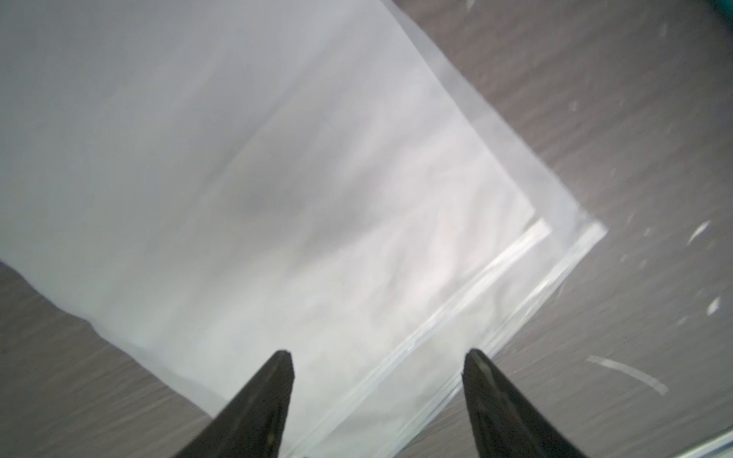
Q: Sideways adjustment for the translucent zip-top bag at (265, 183)?
A: Left 0.062 m.
Q: Along the approach vector, what's the offset from the TCP to the translucent zip-top bag at (265, 183)?
A: 0.077 m.
Q: The translucent zip-top bag at (265, 183) relative to the end effector axis, up/down, as seen from the wrist camera?
A: Up 0.039 m.
